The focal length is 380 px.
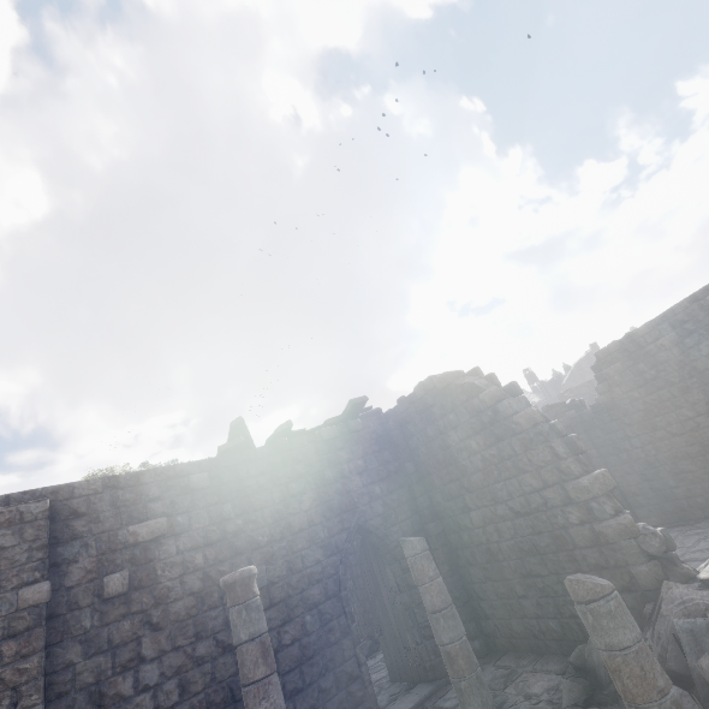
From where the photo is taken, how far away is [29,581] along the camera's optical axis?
7.09 m

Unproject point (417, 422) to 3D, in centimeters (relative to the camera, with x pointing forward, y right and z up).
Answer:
(1192, 196, -213)

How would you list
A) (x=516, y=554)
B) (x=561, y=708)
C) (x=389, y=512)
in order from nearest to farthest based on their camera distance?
(x=561, y=708) < (x=516, y=554) < (x=389, y=512)

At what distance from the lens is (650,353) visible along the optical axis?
14584 mm

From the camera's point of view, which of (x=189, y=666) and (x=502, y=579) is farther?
(x=502, y=579)

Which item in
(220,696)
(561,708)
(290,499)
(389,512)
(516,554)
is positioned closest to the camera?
(561,708)

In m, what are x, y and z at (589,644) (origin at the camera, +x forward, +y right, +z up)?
(7.19, 4.37, -5.41)

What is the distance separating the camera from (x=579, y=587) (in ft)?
16.2

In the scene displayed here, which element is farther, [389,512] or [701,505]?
[701,505]

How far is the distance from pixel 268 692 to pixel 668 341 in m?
16.2

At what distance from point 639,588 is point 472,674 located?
342 cm

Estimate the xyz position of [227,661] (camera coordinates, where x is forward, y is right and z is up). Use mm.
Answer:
(8006, -2570, -6262)

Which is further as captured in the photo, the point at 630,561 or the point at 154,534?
the point at 154,534

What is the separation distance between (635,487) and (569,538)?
1017cm

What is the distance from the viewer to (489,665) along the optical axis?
9352 millimetres

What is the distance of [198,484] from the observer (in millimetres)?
9410

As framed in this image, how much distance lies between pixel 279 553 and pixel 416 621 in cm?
406

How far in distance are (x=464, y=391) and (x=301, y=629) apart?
22.2 ft

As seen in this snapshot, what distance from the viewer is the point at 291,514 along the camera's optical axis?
10.1 m

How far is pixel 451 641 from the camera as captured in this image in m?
7.15

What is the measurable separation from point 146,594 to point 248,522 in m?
2.39

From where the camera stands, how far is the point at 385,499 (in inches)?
450

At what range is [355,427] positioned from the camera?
40.0 ft
